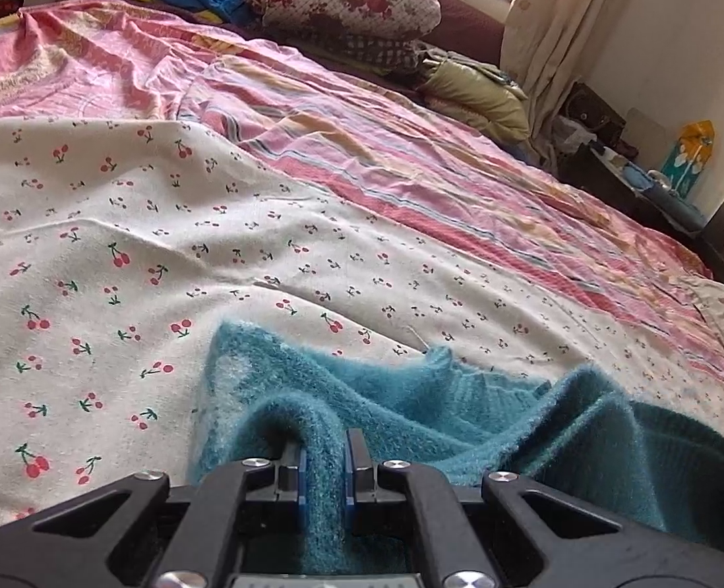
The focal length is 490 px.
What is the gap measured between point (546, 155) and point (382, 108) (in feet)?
4.21

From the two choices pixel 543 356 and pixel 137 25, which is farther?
pixel 137 25

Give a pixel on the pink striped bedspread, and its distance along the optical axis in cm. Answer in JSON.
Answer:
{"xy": [386, 131], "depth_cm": 79.4}

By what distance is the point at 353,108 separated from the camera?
0.79 m

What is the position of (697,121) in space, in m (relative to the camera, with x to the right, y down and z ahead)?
(1.356, -0.707, 1.548)

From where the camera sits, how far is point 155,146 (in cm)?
38.0

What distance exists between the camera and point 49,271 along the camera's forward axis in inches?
9.82

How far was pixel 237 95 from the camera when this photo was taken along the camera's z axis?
64.9cm

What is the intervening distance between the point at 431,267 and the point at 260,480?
1.302 ft

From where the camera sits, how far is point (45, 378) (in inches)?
8.29

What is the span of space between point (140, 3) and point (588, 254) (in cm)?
150.4

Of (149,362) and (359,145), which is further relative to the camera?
(359,145)

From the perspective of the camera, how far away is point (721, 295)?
36.90 inches

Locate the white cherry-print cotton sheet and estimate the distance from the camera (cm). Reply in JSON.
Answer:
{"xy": [69, 236], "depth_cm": 27.3}

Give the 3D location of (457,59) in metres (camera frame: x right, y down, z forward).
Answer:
(0.343, -0.815, 1.553)

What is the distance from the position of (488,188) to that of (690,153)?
1414 millimetres

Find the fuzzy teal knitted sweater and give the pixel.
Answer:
(386, 414)

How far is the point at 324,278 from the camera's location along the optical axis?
1.274ft

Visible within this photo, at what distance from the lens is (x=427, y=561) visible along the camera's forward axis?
65 millimetres

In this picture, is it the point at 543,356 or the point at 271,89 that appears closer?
the point at 543,356
